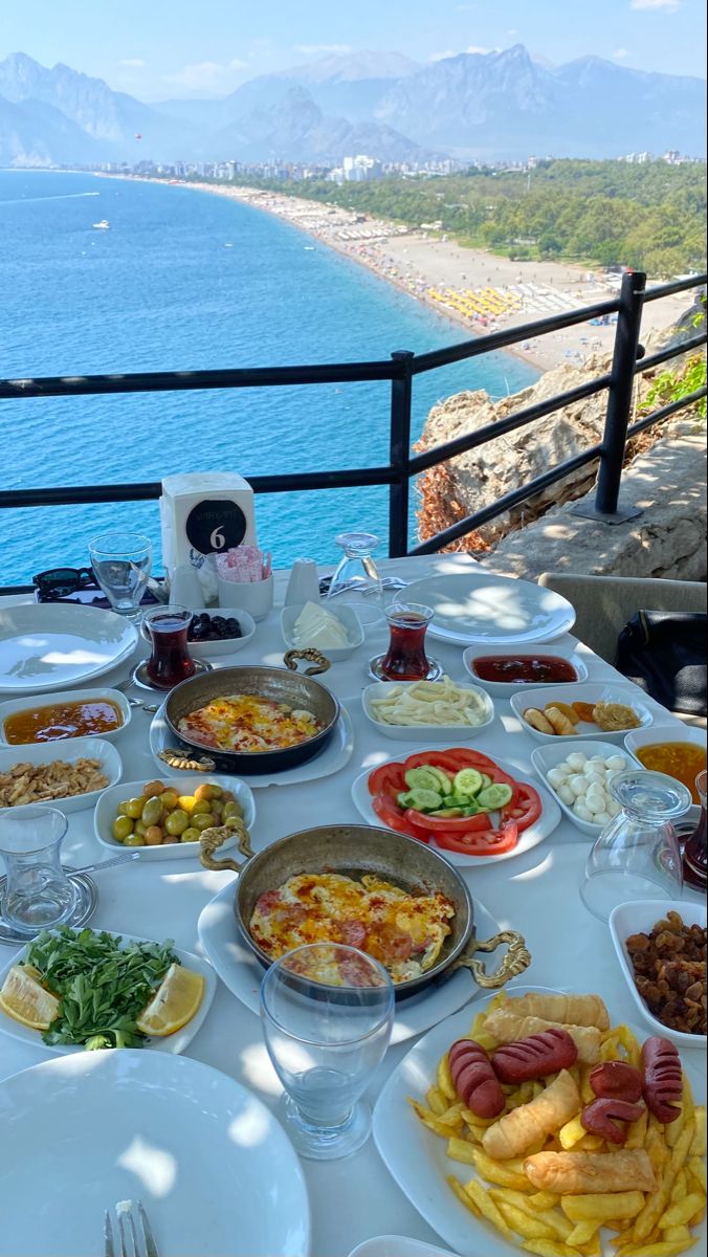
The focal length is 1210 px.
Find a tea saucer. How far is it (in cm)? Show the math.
Location: (160, 689)
Edge pixels: (132, 680), (213, 666)
Size in pixels = √((213 − 132)² + (680 − 666)²) = 82 px
Physical size ≈ 9.8 cm
Distance = focal length × physical size / size in pixels = 1210 × 9.8 / 82 = 144.6 cm
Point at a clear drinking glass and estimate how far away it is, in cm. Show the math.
Location: (326, 1041)
Edge pixels: (326, 943), (326, 1159)
Size in pixels = 1159 − 943 = 216 px
Physical size ≈ 14.9 cm
Distance = focal length × physical size / size in pixels = 1210 × 14.9 / 216 = 83.5 cm
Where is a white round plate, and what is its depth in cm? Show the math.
Location: (251, 969)
Edge pixels: (201, 944), (483, 992)
Size in pixels = √((483 − 201)² + (992 − 944)²) = 286 px
Physical size ≈ 22.6 cm
Distance = focal length × physical size / size in pixels = 1210 × 22.6 / 286 = 95.6 cm
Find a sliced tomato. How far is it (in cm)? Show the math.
Location: (481, 841)
Edge pixels: (437, 844), (517, 838)
Size in pixels = √((517 − 437)² + (844 − 838)²) = 80 px
Physical size ≈ 7.5 cm
Distance = focal length × physical size / size in pixels = 1210 × 7.5 / 80 = 113.4 cm
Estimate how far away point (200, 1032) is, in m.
0.926
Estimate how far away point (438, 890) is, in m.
1.052
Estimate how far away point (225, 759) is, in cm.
123.0
